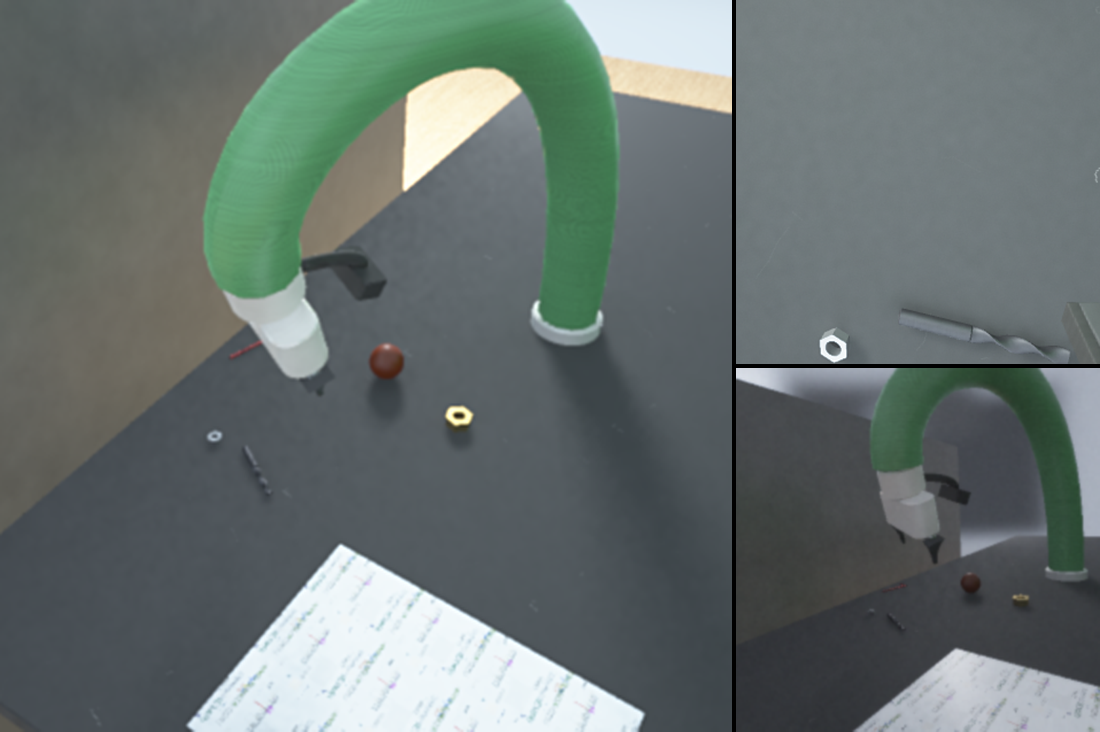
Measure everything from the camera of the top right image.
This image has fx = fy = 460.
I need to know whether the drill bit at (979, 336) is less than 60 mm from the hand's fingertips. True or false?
false

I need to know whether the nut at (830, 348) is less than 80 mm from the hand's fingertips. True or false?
false

